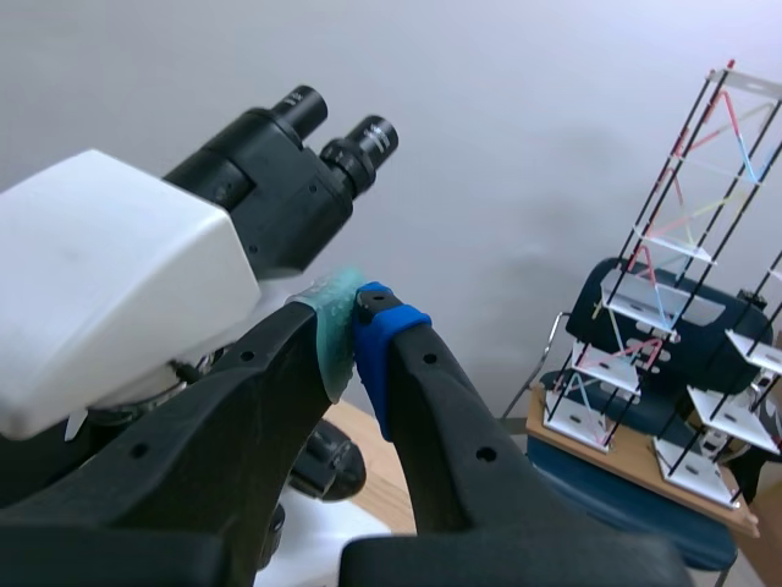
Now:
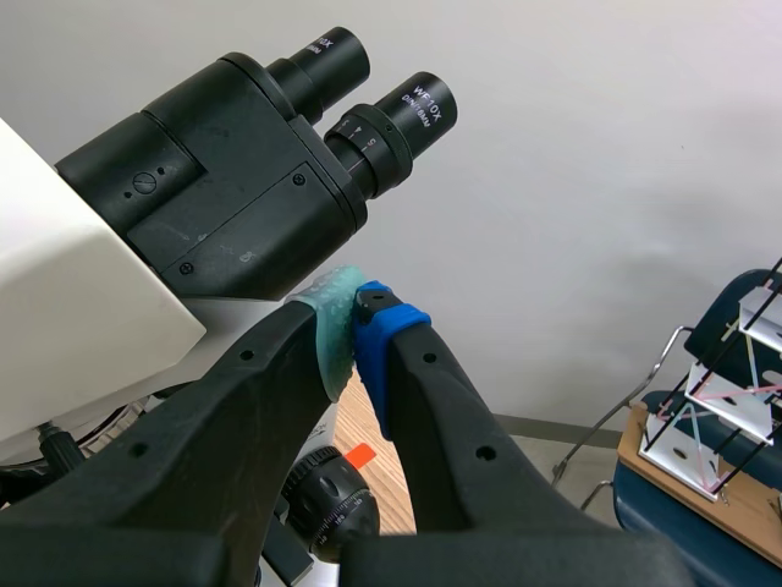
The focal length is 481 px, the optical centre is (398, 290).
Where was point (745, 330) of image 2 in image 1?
[608, 305]
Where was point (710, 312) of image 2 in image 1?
[581, 297]
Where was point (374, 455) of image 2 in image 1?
hidden
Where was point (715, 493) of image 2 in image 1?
[606, 445]
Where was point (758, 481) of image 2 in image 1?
[635, 430]
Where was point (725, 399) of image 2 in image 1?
[601, 365]
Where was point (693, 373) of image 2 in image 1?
[575, 349]
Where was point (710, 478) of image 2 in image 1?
[600, 434]
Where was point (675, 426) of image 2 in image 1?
[568, 396]
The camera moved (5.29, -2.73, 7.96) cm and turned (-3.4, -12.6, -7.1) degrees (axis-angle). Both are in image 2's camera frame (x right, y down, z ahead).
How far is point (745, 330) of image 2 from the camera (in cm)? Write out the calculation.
Match in image 1: (608, 305)
Lens distortion: small
Corrected for the turn = (608, 305) rotated by (3.4, 12.6, 7.1) degrees = (747, 313)
Shift in y = 313 - 330 = -17 px
Pixels from centre = 313 - 290 = 23 px
Depth = (focal length * move down - pixels from centre * move ahead) / shift = (481 * (-2.73) - 23 * 7.96) / (-17) = (-1313.13 - 183.08) / (-17) = -1496.21 / (-17) = 88.0 cm
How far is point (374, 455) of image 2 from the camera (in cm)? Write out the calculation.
Match in image 1: hidden, so can't triangulate
Depth ~ 48.1 cm
